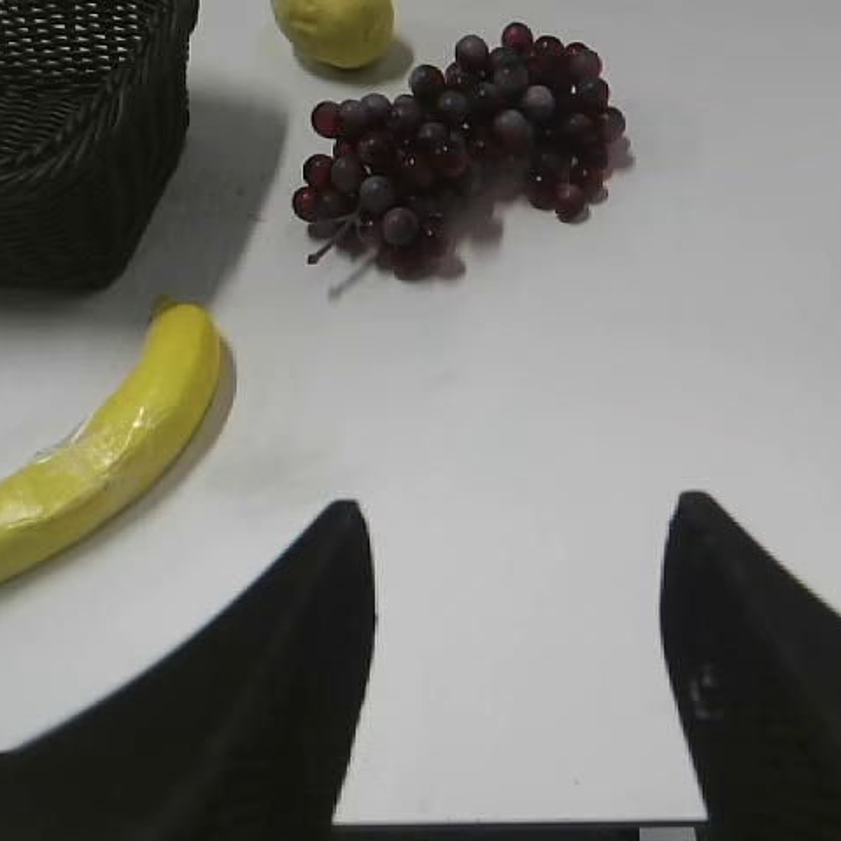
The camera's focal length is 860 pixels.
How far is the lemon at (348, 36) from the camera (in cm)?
53.7
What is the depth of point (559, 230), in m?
0.476
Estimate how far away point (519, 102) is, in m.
0.461
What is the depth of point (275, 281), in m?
0.456
